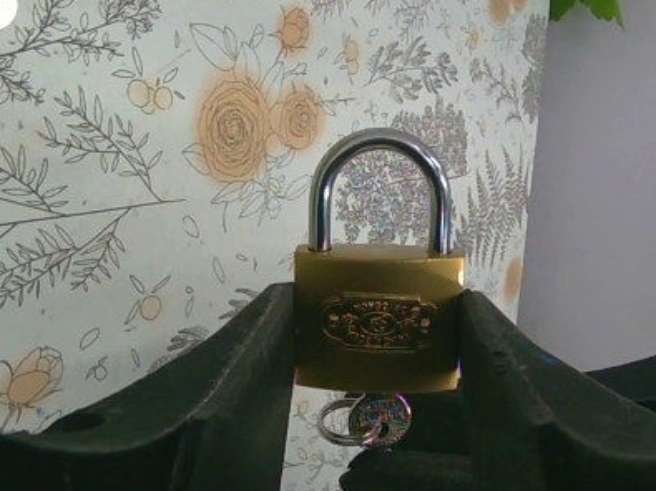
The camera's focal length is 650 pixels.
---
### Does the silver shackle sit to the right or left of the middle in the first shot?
Right.

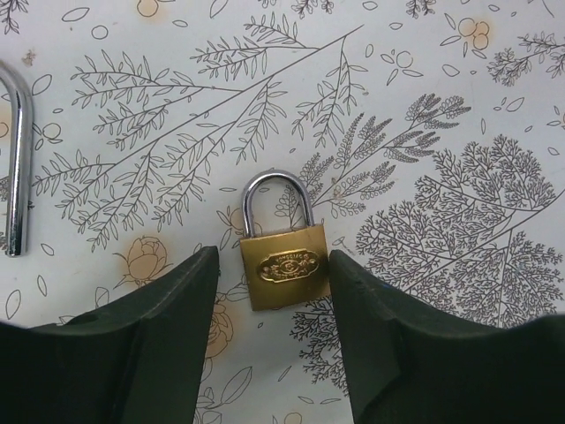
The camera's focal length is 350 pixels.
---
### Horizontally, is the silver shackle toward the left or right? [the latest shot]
Left.

